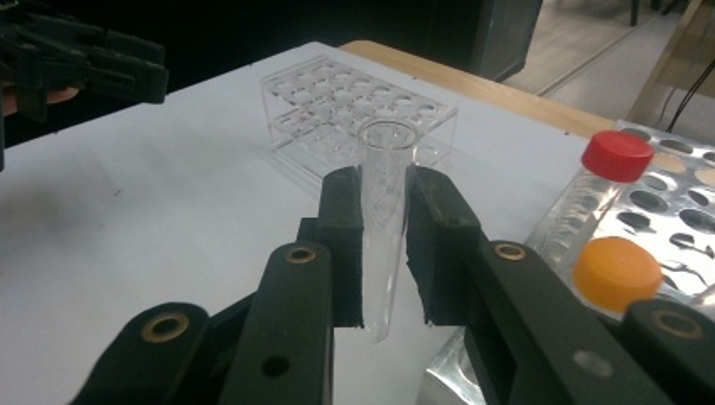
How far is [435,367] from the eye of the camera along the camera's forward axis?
13.9cm

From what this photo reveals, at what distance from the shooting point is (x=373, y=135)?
0.289 ft

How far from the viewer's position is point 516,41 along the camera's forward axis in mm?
1757

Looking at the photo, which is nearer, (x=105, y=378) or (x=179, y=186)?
(x=105, y=378)

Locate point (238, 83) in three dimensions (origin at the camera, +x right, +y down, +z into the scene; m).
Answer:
(-0.156, -0.157, 0.483)

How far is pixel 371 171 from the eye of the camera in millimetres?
85

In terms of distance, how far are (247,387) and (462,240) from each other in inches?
1.97

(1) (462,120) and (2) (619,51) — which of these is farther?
(2) (619,51)

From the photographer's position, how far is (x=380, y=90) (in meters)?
0.315

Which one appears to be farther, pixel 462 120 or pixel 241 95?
pixel 241 95

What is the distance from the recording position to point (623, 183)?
0.135 metres

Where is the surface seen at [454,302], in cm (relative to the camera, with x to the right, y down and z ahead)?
(2.2, 2.3, 8.2)

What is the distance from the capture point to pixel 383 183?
0.087 metres

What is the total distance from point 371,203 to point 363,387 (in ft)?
0.501

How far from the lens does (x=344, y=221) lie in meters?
0.077

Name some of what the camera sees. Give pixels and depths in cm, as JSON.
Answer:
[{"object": "red cap", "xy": [618, 156], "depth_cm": 13.1}, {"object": "orange cap", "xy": [614, 270], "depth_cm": 10.3}, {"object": "metal rack", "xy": [675, 203], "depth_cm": 20.0}]

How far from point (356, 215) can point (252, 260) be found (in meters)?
0.208

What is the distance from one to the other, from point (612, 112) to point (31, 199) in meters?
2.184
